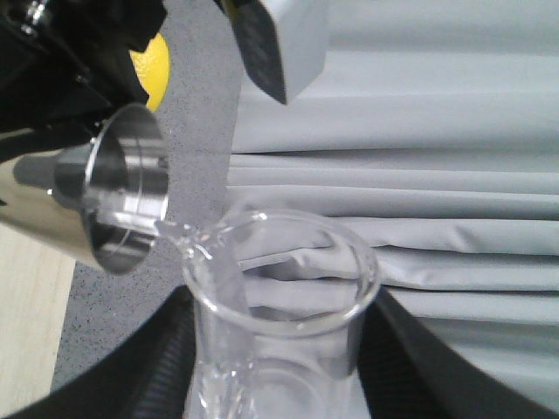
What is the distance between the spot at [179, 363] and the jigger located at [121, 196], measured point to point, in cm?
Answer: 5.3 cm
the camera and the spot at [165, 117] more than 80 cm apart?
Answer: no
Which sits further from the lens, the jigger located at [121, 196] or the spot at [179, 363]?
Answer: the jigger located at [121, 196]
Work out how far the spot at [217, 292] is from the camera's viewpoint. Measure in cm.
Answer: 12.1 cm
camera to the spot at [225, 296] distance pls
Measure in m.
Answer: 0.125 m
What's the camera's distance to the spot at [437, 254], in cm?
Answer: 58.5 cm
